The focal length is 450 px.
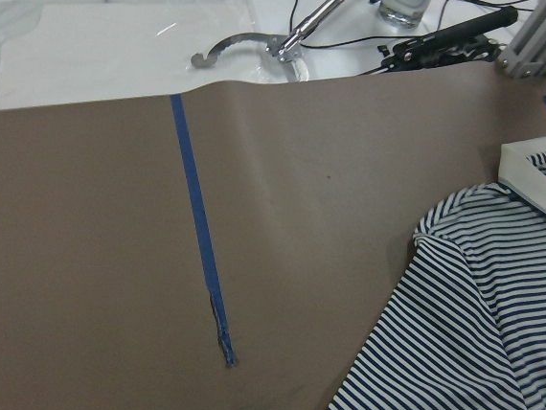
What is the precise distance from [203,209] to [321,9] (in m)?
0.40

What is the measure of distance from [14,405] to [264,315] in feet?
0.57

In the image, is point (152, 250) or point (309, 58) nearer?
point (152, 250)

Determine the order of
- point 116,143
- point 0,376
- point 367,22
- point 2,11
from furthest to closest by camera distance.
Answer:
point 367,22
point 2,11
point 116,143
point 0,376

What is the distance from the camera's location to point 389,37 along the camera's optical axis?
67.7cm

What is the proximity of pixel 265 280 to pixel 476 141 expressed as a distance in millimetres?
267

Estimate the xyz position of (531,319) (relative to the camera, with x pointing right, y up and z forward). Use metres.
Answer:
(0.210, -0.093, 0.358)

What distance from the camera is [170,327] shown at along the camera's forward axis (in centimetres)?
32.3

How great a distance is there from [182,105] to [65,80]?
21.7 cm

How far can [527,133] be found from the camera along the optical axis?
466mm

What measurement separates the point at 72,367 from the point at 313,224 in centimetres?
21.0

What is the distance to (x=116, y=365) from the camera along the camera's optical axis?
0.31 metres

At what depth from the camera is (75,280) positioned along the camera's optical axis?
1.086 feet

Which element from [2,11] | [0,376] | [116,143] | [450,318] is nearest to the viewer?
[0,376]

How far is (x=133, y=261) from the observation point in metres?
0.34

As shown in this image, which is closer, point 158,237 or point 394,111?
point 158,237

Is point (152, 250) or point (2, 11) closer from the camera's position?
point (152, 250)

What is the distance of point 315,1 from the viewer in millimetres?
695

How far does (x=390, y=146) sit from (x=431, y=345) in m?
0.19

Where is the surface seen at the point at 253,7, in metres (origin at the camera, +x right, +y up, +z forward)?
(-0.029, 0.295, 0.668)

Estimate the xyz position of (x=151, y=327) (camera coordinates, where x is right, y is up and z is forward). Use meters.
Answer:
(-0.087, -0.088, 0.321)

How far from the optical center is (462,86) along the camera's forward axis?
486 millimetres

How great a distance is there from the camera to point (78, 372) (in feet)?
0.99
